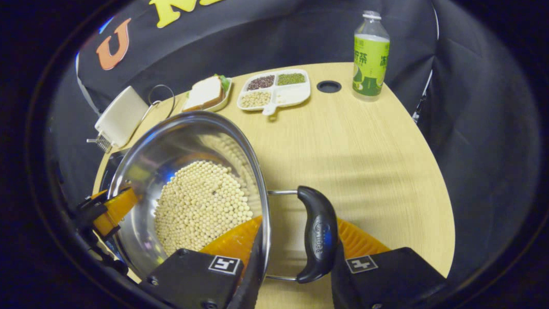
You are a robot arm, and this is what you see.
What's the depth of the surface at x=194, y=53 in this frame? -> 46.9 cm
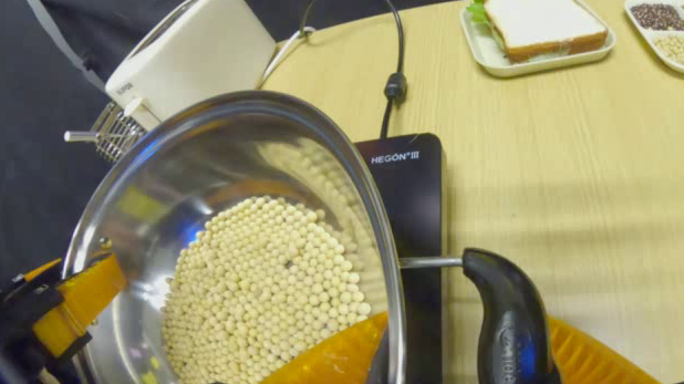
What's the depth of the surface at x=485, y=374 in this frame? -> 8.5 cm
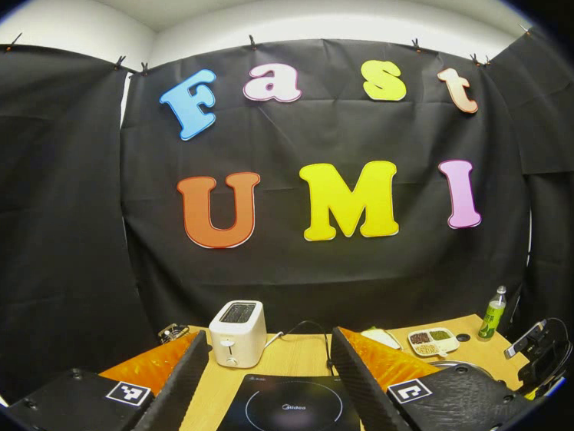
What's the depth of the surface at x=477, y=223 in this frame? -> 74.7 cm
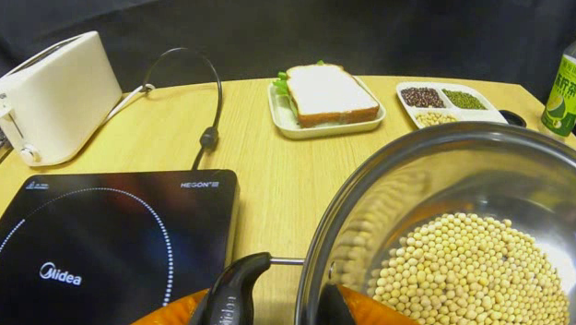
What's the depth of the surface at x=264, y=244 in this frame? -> 23.4 cm
